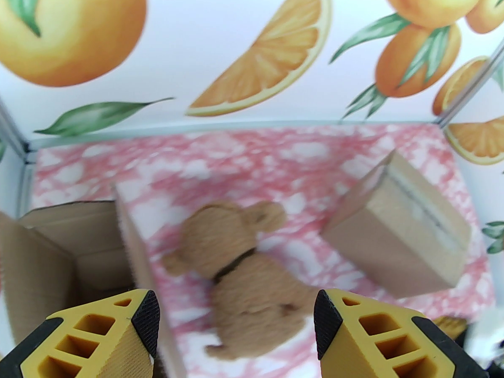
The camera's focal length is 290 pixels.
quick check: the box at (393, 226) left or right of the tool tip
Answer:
right
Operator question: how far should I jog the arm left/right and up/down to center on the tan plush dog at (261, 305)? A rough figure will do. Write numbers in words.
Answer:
right by two inches and down by eight inches
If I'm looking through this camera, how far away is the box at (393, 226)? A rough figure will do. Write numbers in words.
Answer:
thirteen inches
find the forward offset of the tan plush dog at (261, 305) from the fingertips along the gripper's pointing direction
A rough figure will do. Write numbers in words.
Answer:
five inches
